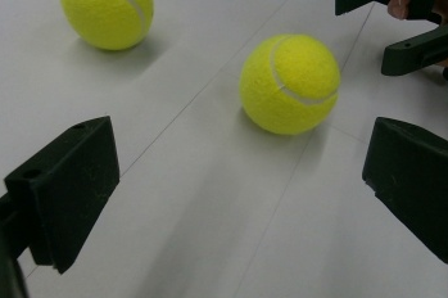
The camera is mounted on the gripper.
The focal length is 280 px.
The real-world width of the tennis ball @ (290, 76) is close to 6 centimetres.
